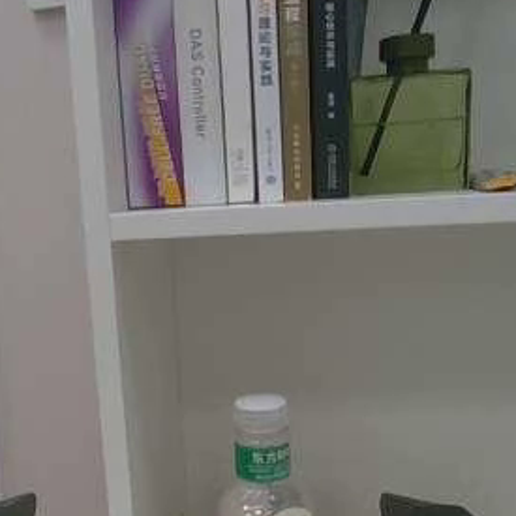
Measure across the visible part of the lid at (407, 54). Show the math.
Physical size: about 3.9 cm
Opposite edges: (379, 54), (432, 54)
Size in pixels = 432 - 379 = 53 px
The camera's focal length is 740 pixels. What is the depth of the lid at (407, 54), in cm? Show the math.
Depth = focal length * physical size / size in pixels = 740 * 3.9 / 53 = 54.5 cm
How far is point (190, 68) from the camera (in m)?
0.526
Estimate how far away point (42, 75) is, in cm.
73.1
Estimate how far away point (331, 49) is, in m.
0.503
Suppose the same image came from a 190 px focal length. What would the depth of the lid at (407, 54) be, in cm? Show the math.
Depth = focal length * physical size / size in pixels = 190 * 3.9 / 53 = 14.0 cm
